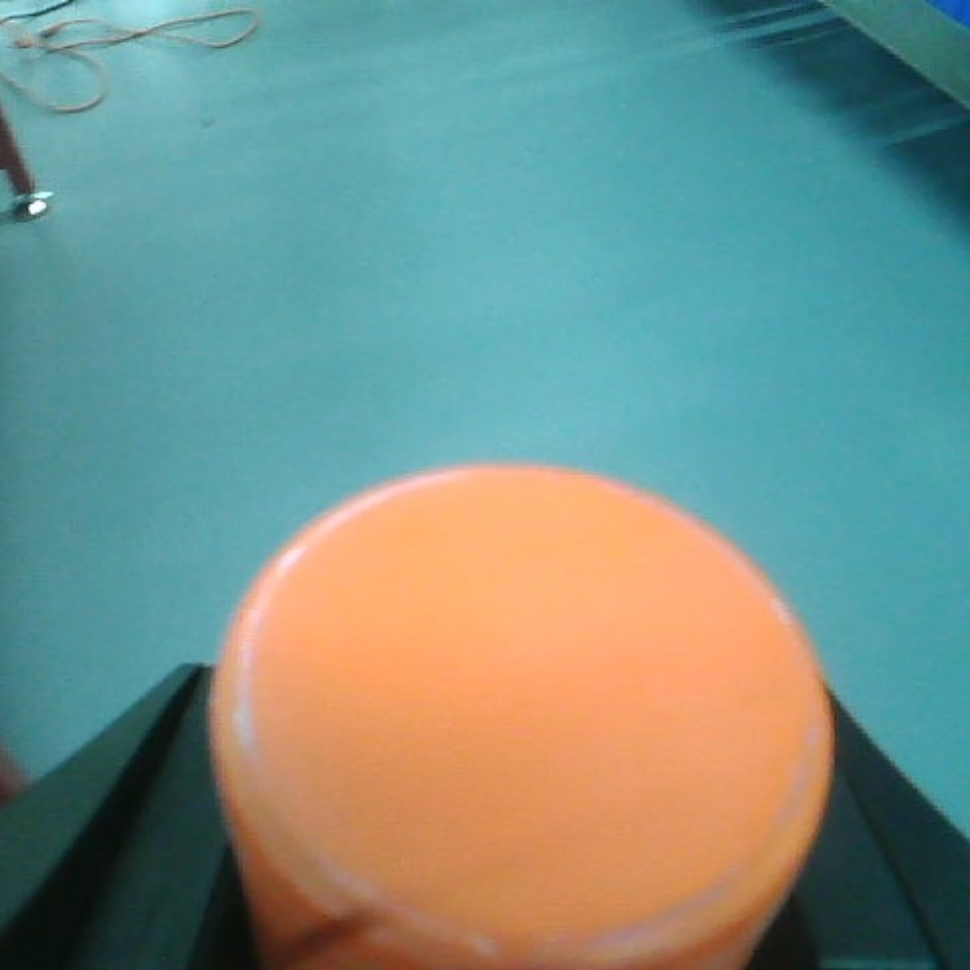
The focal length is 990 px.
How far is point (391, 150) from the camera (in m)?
2.067
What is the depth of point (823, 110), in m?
2.104
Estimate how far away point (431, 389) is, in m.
1.584
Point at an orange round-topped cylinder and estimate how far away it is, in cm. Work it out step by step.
Location: (526, 736)
Edge pixels: (213, 718), (829, 718)
Apparent span = 829 − 213 = 616 px
Real span ≈ 5.5 cm
Depth = focal length × real span ÷ apparent span = 990 × 5.5 ÷ 616 = 8.8 cm
